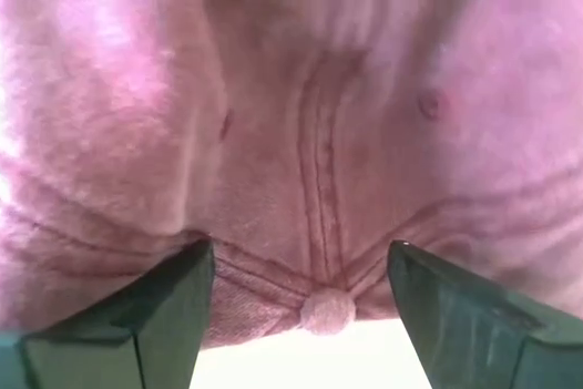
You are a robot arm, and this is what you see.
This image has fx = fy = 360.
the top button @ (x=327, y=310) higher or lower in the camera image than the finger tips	lower
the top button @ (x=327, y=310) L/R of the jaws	right
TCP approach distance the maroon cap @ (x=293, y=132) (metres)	0.02
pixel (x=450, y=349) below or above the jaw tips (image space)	below
